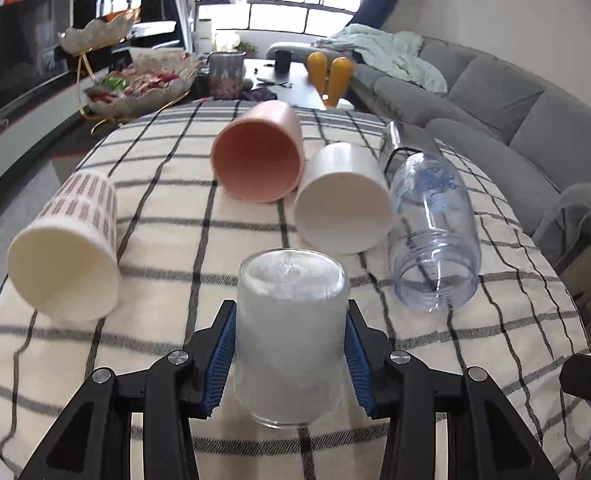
greater camera distance (the checked paper cup located at (68, 248), the white cup located at (342, 200)) = The white cup.
which farther the pink cup located at (258, 152) vs point (375, 210) = The pink cup located at (258, 152).
the checked cloth located at (169, 227) z distance from camera = 18.9 centimetres.
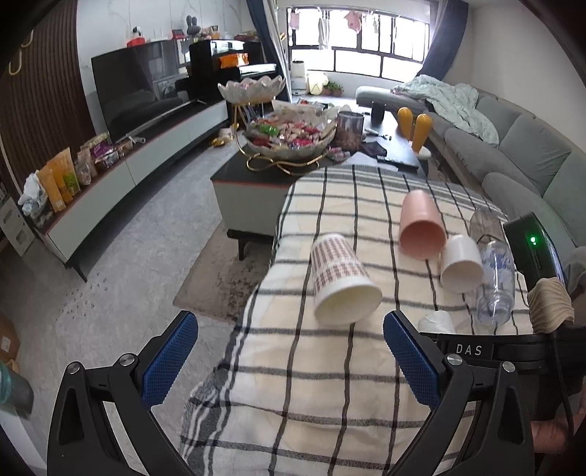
greater camera distance (the checked paper cup located at (340, 278), the TV cabinet located at (128, 171)) = The TV cabinet.
which farther the pink cup located at (421, 227) vs point (230, 60) = Point (230, 60).
point (272, 62) z distance from camera = 236.1 centimetres.
